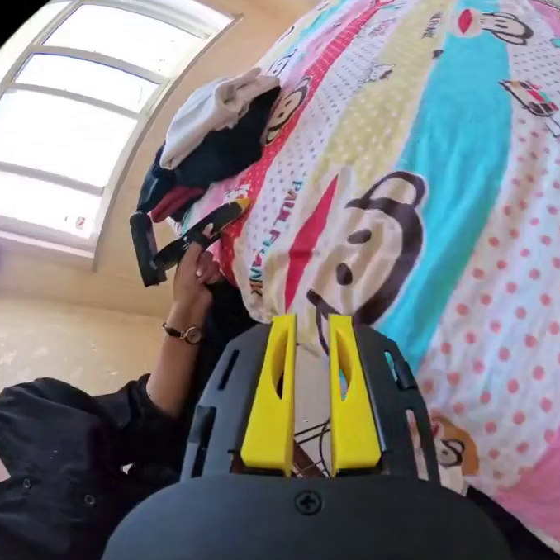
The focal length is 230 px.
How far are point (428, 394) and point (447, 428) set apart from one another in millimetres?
28

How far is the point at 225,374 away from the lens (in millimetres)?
82

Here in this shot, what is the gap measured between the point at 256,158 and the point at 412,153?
312 millimetres

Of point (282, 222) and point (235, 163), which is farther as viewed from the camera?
point (235, 163)

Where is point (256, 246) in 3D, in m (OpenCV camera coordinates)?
(-0.031, -0.043, 0.300)

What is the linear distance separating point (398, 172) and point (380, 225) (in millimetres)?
58

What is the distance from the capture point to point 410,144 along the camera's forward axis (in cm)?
18.6

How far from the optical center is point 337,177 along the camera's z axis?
0.768 ft

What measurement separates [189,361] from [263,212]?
254 millimetres

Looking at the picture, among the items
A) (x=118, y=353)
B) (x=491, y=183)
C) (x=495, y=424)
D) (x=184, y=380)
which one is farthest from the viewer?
(x=118, y=353)

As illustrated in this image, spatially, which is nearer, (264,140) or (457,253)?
(457,253)

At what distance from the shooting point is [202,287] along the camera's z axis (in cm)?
35.2

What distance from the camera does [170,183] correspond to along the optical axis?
549 mm

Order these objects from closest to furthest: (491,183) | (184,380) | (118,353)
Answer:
1. (491,183)
2. (184,380)
3. (118,353)

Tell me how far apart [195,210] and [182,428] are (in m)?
0.494

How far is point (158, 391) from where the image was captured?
327 mm

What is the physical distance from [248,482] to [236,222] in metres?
0.350

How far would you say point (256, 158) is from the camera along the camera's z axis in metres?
0.421

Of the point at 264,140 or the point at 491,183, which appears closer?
the point at 491,183

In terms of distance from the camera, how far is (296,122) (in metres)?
0.351

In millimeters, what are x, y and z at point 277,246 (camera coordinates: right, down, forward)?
(-3, -38, 267)

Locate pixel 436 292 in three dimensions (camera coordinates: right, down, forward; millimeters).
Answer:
(103, 5, 132)

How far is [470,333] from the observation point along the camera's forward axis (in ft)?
0.357
